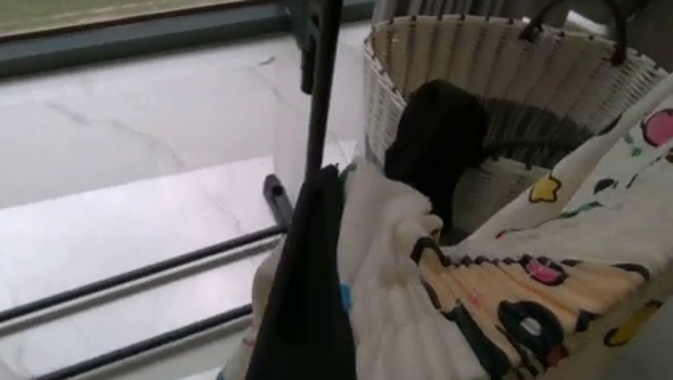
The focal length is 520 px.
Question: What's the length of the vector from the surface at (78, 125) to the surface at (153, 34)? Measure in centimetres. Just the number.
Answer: 31.1

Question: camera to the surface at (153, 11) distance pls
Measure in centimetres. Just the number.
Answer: 132.3

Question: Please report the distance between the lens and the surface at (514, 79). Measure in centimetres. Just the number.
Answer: 89.7

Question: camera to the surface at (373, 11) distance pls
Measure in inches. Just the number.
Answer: 59.7

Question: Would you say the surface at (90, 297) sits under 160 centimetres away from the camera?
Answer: Yes.

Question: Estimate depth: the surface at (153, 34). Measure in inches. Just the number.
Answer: 51.2

